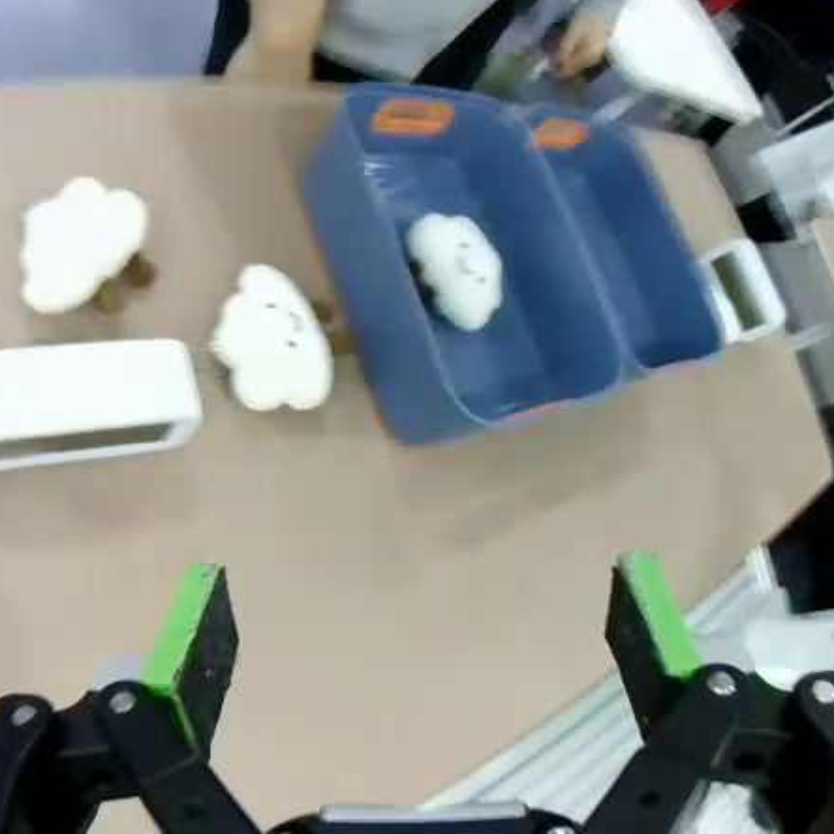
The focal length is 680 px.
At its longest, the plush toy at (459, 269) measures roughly 98 millimetres.
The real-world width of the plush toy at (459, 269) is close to 65 millimetres.
